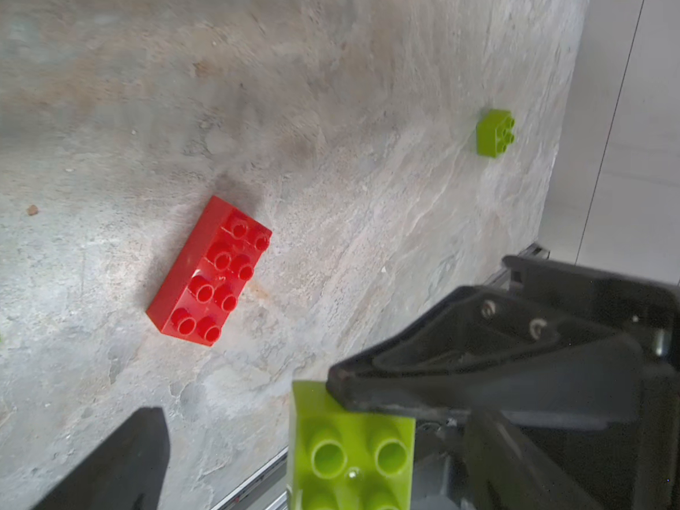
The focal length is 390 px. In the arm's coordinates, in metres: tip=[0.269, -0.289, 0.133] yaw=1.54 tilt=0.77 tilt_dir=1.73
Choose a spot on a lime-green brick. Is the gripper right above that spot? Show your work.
Lime-green brick: pixel (350, 460)
Spot straight below the gripper: (302, 404)
Offset right in the image ≈ 0.006 m
Offset up in the image ≈ -0.015 m
Image right, in the arm's axes = (cos(yaw), sin(yaw)) = (cos(1.54), sin(1.54)) = (0.031, 1.000)
Image up, in the arm's axes = (-sin(yaw), cos(yaw)) = (-1.000, 0.031)
Move = offset right · image right + offset up · image up = 0.006 · (0.031, 1.000) + (-0.015) · (-1.000, 0.031) = (0.015, 0.006) m
New position = tip + move = (0.269, -0.289) + (0.015, 0.006) = (0.284, -0.283) m
Length of the move = √(0.015² + 0.006²) = 0.016 m
Lined up (within 0.02 m)? 0.016 < 0.02, so yes
